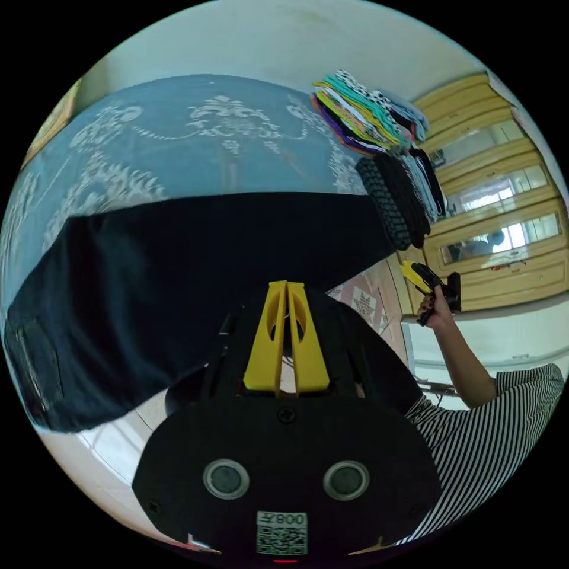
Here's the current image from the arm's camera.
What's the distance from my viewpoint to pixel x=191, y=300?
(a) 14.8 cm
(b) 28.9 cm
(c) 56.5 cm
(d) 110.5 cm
b
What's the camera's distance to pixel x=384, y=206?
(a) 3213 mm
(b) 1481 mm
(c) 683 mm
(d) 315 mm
c
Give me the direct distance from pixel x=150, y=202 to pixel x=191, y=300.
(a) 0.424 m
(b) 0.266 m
b
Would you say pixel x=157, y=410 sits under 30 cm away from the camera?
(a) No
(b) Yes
a
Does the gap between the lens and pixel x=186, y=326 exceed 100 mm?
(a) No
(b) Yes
b
